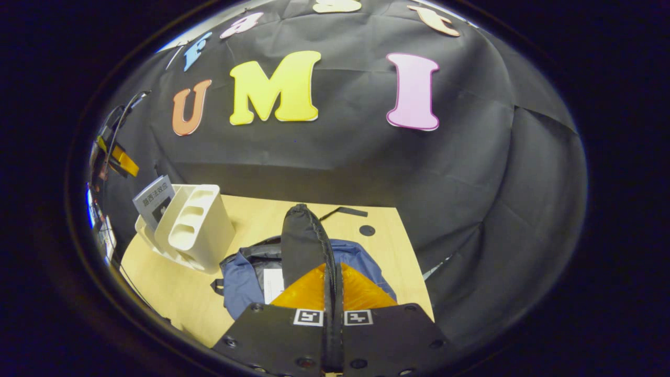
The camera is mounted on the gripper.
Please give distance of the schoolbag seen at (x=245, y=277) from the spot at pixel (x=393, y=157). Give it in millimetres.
I'd say 596 millimeters.
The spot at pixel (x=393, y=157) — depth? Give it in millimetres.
527 millimeters from the camera.
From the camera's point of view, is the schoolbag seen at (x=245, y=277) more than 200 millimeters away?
Yes.
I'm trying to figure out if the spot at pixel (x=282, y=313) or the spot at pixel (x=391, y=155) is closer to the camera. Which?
the spot at pixel (x=282, y=313)
